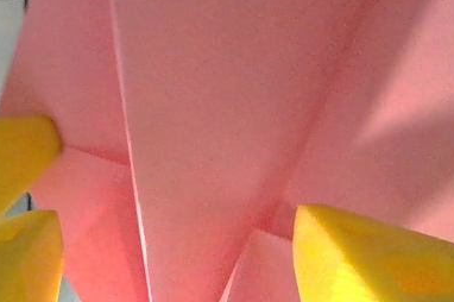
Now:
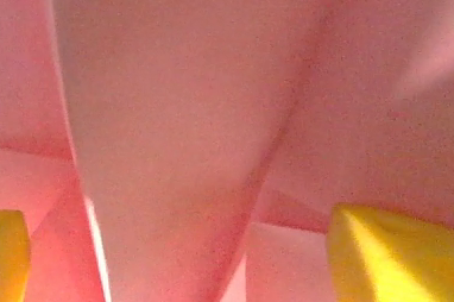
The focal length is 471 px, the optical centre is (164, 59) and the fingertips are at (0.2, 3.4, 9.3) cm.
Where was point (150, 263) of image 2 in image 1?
[179, 254]
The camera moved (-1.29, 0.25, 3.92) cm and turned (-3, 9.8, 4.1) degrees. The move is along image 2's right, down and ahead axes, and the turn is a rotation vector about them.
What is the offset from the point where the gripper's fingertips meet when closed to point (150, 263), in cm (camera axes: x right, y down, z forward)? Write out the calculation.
Match in image 1: (179, 254)
Lens distortion: small
Without the rotation = (179, 254) rotated by (3, -9.8, -4.1) degrees = (112, 228)
Parallax in x = 112 - 150 = -38 px
Pixels from centre = 112 - 164 = -52 px
Depth = (focal length * move right - pixels from centre * move ahead) / parallax = (471 * (-1.29) - (-52) * 3.92) / (-38) = (-607.59 - (-203.84)) / (-38) = -403.75 / (-38) = 10.6 cm
Right of the camera = (x - centre x) * depth / focal length = (150 - 164) * 10.6 / 471 = -0.3 cm
Down from the camera = (y - centre y) * depth / focal length = (263 - 59) * 10.6 / 471 = 4.6 cm
From the fingertips = (right, down, depth) - fingertips = (-0.3, 4.6, 10.6) - (0.2, 3.4, 9.3) = (-0.5, 1.2, 1.3) cm
If I closed now, would that point be between the fingertips? maybe
